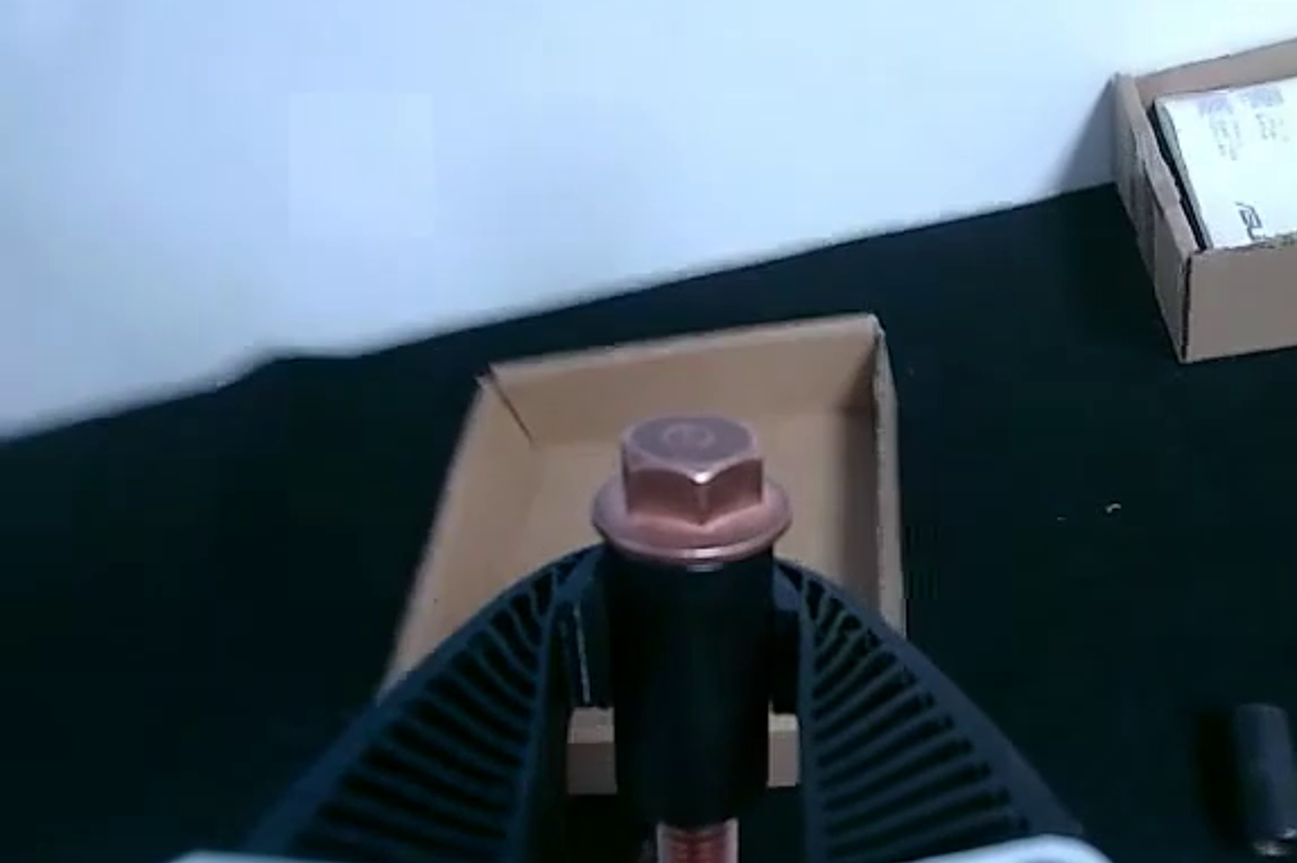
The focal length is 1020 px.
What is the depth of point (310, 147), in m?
0.42
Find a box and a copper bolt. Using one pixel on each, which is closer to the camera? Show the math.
Box: at (810, 382), depth: about 38.0 cm
Copper bolt: at (690, 498), depth: about 11.0 cm
Compare the depths: 11.0 < 38.0
Closer: copper bolt
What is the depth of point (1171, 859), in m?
0.26
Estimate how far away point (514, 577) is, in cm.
38.0
